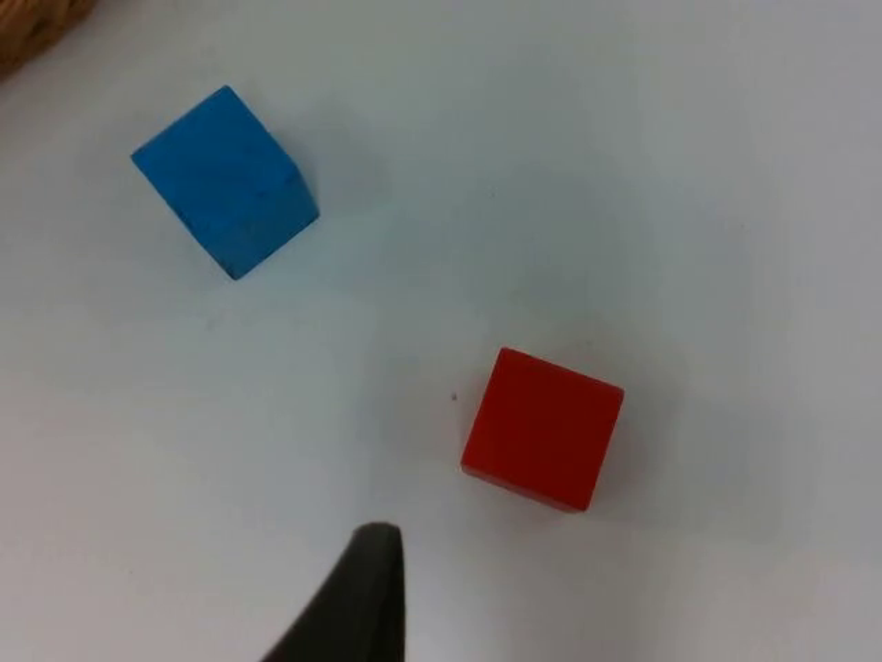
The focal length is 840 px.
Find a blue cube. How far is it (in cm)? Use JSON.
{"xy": [218, 168], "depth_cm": 33.6}
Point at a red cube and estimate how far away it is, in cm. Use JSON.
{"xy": [543, 426], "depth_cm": 30.7}
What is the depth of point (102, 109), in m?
0.396
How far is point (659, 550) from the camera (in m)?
0.344
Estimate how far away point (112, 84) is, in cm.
39.9
